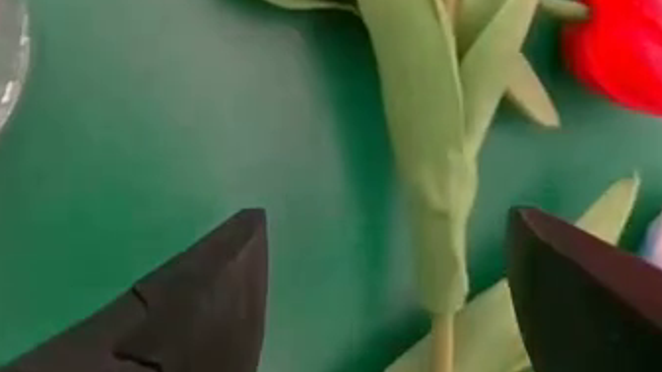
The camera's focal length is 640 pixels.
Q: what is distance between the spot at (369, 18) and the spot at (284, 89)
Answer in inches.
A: 1.0 in
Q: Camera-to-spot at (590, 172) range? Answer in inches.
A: 6.8 in
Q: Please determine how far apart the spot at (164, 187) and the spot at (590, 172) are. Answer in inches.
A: 4.4 in
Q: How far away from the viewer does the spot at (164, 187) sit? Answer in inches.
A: 5.4 in
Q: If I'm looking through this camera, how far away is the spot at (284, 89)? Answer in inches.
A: 5.7 in
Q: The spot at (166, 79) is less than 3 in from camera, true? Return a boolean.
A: false
